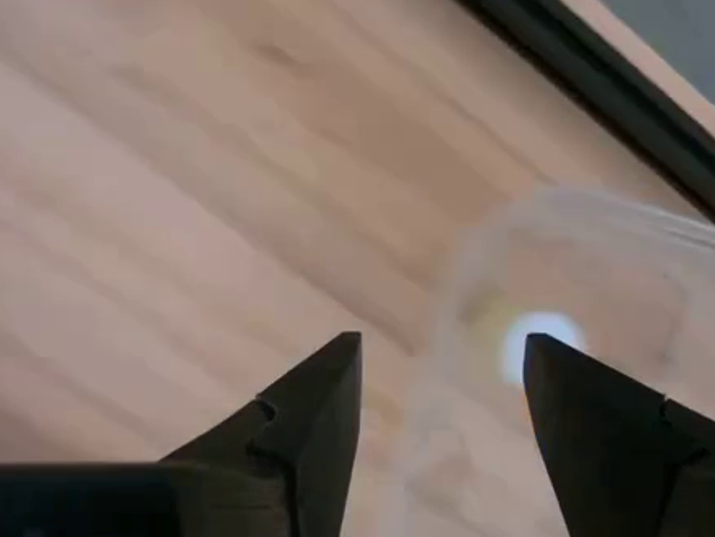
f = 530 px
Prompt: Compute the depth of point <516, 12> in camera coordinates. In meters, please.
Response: ~0.215 meters

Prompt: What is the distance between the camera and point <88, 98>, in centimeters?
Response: ~22.0 centimeters

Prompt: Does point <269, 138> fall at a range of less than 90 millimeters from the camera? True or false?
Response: false

